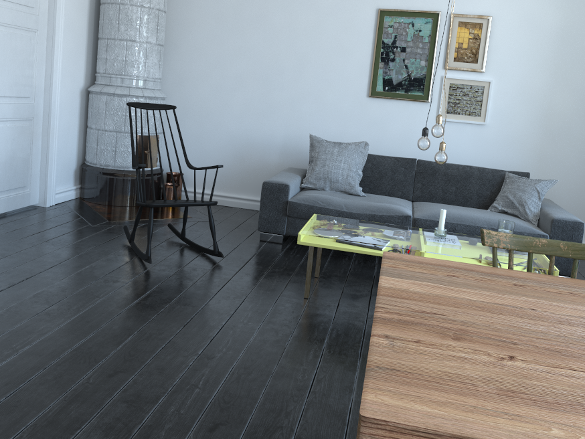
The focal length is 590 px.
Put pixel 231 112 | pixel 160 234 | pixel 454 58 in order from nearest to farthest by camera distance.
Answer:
pixel 160 234
pixel 454 58
pixel 231 112

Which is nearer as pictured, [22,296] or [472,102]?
[22,296]

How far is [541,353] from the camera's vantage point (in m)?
1.24

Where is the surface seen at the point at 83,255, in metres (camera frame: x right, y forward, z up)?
(-1.37, 3.88, -0.24)

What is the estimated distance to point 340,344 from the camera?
9.64 ft

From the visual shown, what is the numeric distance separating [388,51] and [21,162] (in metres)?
3.33

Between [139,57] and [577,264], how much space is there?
4352 millimetres

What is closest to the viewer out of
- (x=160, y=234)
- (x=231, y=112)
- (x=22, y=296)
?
(x=22, y=296)

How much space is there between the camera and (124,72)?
5.21 meters

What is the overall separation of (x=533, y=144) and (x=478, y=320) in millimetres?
4325

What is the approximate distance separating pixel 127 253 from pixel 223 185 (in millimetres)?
1988

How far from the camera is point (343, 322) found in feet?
10.6

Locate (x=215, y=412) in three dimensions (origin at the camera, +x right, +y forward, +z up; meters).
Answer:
(-0.28, 2.25, -0.70)

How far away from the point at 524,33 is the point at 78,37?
398 cm

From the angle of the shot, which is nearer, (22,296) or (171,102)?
(22,296)

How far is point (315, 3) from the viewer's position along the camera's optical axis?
5365mm

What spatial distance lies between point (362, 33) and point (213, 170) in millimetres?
1973

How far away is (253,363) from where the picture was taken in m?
2.66

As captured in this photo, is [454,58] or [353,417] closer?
[353,417]

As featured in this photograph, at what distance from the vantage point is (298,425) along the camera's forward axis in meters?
2.24

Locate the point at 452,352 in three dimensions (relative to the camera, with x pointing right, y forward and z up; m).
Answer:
(0.32, 1.20, -0.26)

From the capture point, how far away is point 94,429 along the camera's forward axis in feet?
6.77

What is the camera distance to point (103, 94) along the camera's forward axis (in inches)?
205
